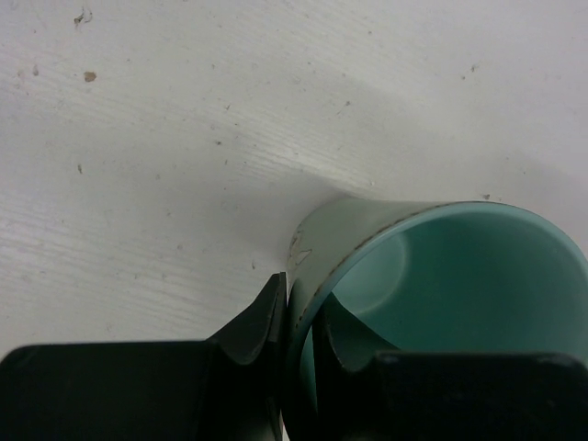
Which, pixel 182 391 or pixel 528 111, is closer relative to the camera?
pixel 182 391

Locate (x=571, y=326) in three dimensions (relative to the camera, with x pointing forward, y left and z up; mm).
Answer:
(142, -107, -40)

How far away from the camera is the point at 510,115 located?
0.23 m

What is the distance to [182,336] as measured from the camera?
21.5 centimetres

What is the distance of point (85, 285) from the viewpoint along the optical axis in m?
0.20

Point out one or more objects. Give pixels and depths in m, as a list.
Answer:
- green mug (441, 277): 0.175 m

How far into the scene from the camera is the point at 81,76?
0.18 m

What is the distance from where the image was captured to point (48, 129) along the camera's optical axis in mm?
179

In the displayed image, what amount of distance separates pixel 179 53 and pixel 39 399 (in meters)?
0.19

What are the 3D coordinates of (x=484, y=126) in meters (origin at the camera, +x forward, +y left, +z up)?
(0.230, -0.118, 0.064)

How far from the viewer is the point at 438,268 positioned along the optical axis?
0.580 feet

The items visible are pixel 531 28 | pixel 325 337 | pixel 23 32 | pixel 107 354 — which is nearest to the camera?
pixel 107 354

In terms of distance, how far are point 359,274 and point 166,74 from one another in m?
0.15

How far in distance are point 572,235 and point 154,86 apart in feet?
0.98

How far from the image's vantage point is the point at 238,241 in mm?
211

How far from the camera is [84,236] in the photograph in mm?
192

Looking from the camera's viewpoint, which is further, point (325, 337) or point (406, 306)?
point (406, 306)

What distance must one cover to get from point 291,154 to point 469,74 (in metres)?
0.12
